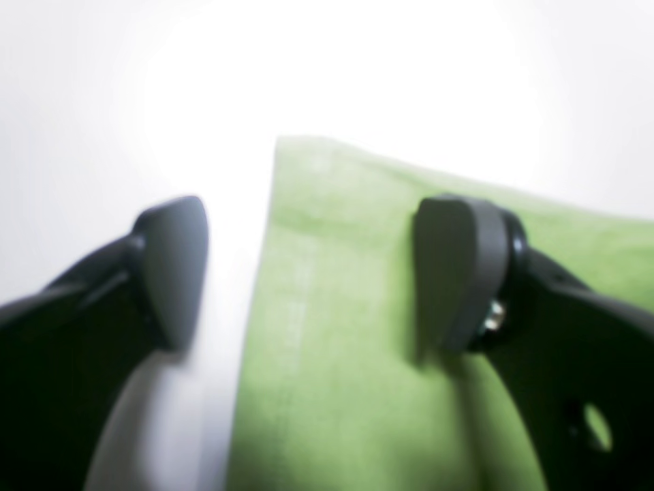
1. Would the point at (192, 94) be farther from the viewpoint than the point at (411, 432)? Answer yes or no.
Yes
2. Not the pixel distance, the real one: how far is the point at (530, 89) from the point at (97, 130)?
5.9 inches
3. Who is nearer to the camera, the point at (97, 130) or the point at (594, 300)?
The point at (594, 300)
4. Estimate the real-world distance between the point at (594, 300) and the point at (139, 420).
5.2 inches
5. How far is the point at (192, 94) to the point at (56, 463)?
4.4 inches
